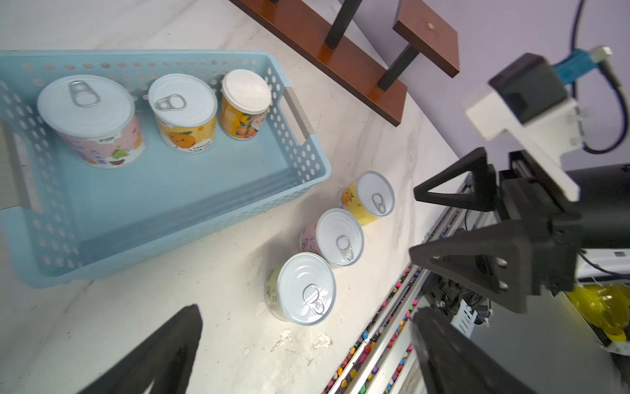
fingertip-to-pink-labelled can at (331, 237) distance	8.0 inches
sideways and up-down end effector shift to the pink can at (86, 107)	left: 9.1 inches, up: 2.4 inches
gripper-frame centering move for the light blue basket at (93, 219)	left: 9.5 inches, down: 1.9 inches
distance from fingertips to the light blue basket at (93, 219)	11.3 inches
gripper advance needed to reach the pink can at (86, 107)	7.1 inches
